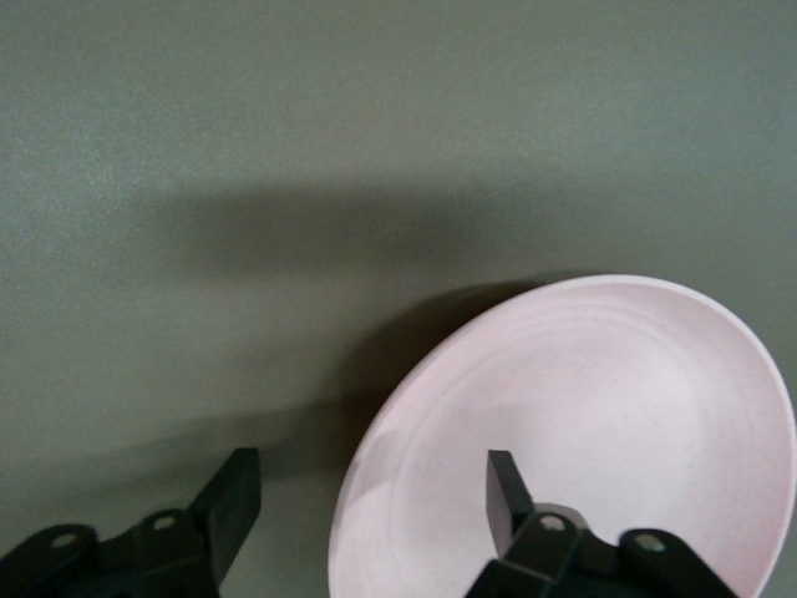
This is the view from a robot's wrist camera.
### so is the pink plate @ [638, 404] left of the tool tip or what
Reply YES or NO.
NO.

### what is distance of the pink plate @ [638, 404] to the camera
0.212 m.

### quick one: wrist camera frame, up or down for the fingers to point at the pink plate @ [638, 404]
Up.

